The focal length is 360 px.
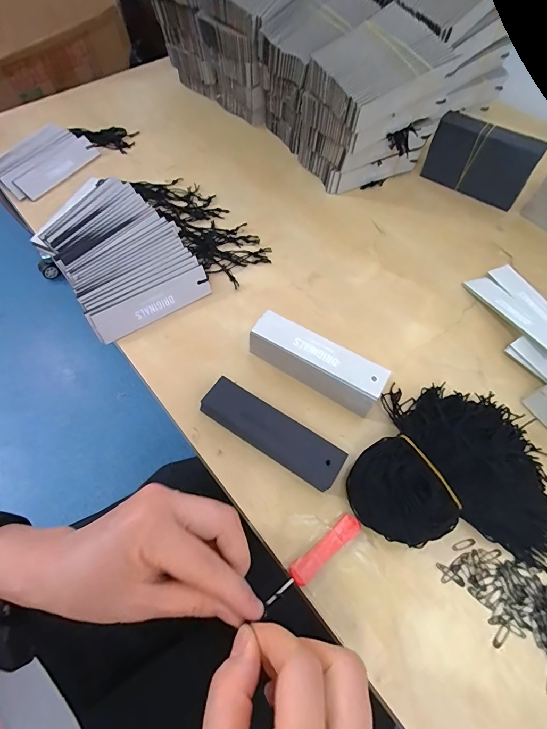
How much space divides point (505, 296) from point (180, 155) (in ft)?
1.538

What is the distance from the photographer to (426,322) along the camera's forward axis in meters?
0.408

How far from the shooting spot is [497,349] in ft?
1.295

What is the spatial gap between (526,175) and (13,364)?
1.411 m

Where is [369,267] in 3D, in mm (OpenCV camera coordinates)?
(112, -116, 443)

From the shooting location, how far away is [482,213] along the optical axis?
0.510 meters

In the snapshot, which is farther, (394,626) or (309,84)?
(309,84)

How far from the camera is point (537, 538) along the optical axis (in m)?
0.299

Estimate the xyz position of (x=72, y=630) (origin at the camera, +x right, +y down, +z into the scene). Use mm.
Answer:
(-182, 239, 313)

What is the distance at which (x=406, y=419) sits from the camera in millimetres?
339

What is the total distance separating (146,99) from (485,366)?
2.140ft

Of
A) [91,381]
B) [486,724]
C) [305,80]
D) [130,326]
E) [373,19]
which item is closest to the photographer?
[486,724]

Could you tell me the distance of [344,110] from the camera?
40.5 centimetres

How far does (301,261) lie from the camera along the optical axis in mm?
442

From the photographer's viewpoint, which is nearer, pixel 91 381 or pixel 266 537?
pixel 266 537

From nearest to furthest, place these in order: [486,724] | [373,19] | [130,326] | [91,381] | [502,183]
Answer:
[486,724] < [130,326] < [373,19] < [502,183] < [91,381]

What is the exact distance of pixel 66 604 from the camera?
0.199 meters

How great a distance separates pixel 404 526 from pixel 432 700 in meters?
0.103

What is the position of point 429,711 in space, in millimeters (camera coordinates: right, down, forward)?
(97, 220, 242)

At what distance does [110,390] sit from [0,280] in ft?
2.464

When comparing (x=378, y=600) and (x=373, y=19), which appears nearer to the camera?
(x=378, y=600)

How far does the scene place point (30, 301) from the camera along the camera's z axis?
1340mm

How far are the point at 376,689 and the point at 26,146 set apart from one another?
70.1cm
